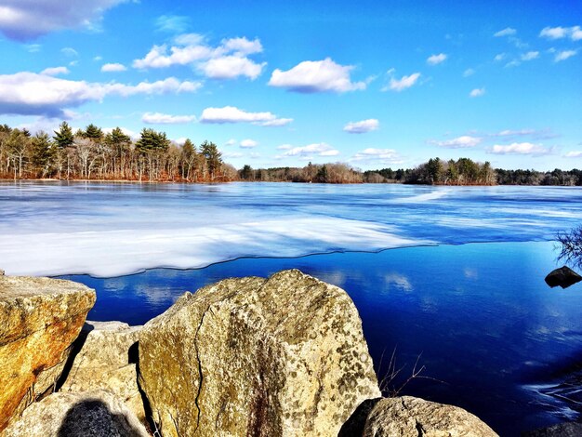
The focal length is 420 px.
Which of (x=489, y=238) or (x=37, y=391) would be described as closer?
(x=37, y=391)

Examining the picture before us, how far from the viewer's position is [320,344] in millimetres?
3014

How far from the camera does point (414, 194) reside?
51781mm

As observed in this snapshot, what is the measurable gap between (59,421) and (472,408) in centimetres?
437

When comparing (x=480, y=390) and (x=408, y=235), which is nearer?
(x=480, y=390)

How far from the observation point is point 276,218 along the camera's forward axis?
65.5 ft

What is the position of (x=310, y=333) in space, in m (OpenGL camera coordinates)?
(0.14, -0.82, -3.00)

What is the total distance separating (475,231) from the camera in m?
18.0

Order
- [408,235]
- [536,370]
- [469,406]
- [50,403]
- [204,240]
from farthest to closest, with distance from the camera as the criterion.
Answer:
[408,235] → [204,240] → [536,370] → [469,406] → [50,403]

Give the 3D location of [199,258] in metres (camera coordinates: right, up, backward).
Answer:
(-2.43, -1.07, -11.19)

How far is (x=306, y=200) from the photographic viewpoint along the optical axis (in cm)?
3584

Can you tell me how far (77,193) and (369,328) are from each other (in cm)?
3287

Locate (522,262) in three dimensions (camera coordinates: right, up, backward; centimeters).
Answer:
(707, -135, -1284)

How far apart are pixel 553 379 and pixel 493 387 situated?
37.7 inches

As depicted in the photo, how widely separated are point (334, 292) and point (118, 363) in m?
2.44

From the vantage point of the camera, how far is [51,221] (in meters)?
16.1

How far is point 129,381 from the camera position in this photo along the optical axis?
3.77 metres

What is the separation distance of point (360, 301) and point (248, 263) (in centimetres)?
384

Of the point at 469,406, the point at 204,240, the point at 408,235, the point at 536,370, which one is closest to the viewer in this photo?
the point at 469,406

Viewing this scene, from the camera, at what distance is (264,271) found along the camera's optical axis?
10391 mm

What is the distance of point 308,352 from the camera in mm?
2943

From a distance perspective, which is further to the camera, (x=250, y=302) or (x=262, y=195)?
(x=262, y=195)

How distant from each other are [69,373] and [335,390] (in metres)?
2.56
